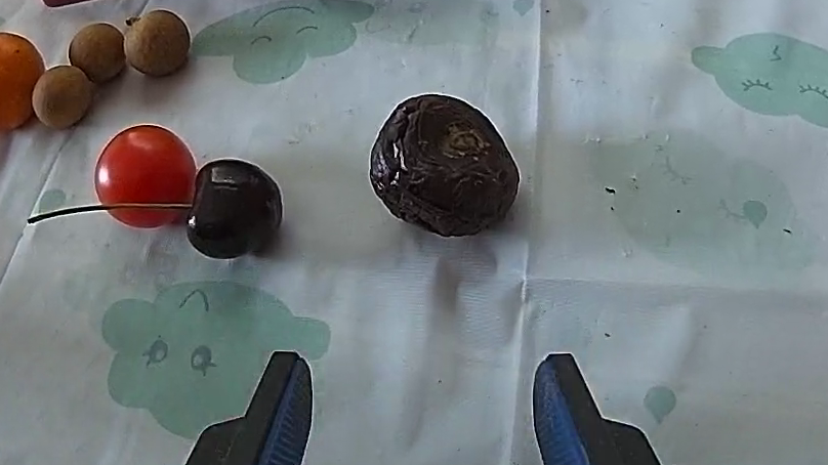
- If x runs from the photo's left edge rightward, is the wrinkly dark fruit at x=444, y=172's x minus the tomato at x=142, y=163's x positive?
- Yes.
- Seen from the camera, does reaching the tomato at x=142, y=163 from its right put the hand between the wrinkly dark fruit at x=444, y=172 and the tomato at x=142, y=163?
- Yes.
